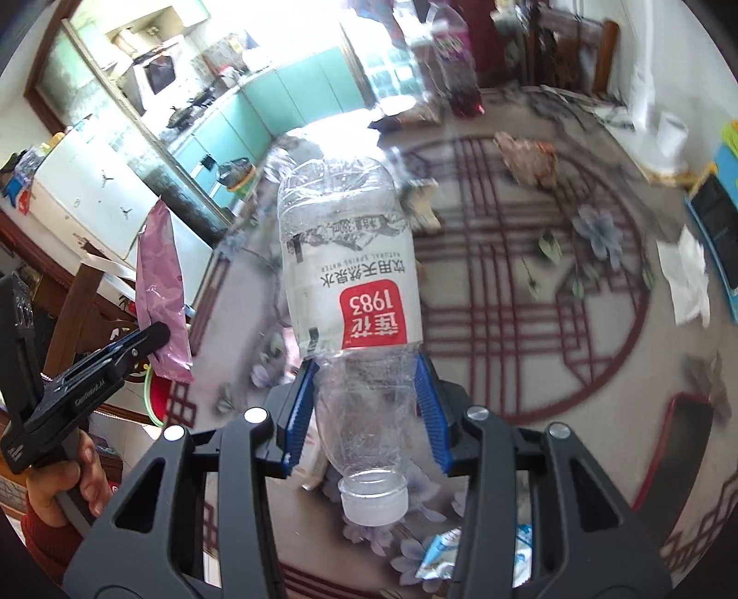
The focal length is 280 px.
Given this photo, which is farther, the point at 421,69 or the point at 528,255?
the point at 421,69

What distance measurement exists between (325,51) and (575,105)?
2286 millimetres

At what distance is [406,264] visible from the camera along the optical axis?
0.356ft

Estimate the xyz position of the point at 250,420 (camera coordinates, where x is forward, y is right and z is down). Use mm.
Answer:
(72, -34, 39)

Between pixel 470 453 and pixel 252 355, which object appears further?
pixel 252 355

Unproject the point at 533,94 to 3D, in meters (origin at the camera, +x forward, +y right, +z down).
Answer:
(0.429, 0.362, -0.425)

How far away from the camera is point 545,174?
0.287m

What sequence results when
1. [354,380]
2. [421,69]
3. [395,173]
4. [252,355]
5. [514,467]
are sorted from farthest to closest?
[421,69]
[395,173]
[252,355]
[354,380]
[514,467]

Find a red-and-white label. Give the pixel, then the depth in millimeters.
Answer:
(350, 276), 103 millimeters

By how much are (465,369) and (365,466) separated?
162 mm

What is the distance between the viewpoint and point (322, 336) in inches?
4.09

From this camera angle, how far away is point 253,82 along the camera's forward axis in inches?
78.62

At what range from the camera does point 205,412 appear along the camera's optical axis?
31.4 cm

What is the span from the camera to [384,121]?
473 mm

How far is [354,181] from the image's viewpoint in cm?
11.3

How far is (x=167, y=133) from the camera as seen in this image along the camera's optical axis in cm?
178.5

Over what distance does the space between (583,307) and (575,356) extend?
0.052 meters

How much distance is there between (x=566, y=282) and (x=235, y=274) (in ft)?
1.505
